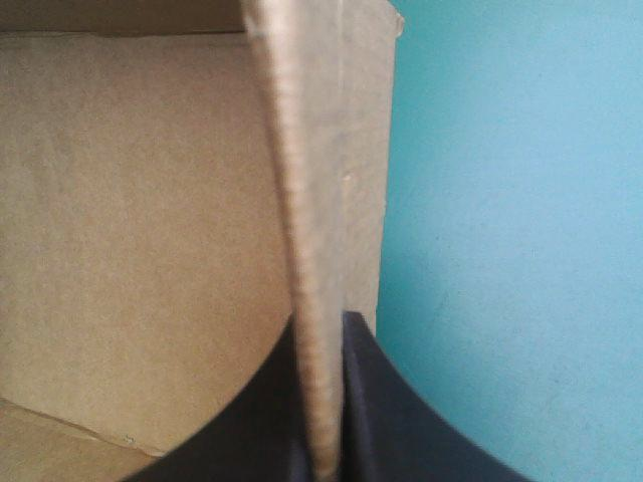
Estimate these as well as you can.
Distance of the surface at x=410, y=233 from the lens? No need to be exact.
about 14 inches
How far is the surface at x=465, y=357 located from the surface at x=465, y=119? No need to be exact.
about 7 inches
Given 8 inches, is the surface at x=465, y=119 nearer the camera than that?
no
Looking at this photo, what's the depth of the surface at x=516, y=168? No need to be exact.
about 14 inches
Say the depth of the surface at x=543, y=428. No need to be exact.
about 12 inches
